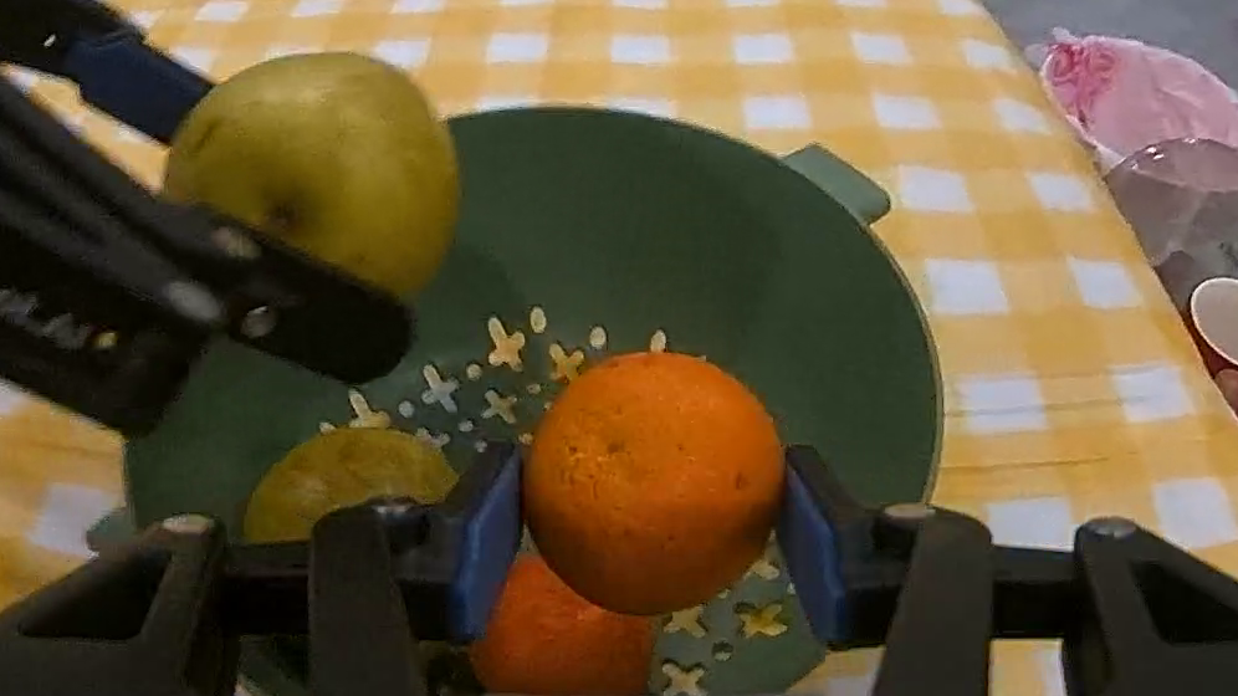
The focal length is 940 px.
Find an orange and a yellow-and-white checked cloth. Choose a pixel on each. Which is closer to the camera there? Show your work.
Orange: at (655, 465), depth: about 13.2 cm
Yellow-and-white checked cloth: at (779, 11), depth: about 49.5 cm
Comparison: 13.2 < 49.5
Answer: orange
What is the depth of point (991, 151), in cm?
40.5
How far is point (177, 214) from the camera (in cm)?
11.4
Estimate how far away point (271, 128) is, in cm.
15.6
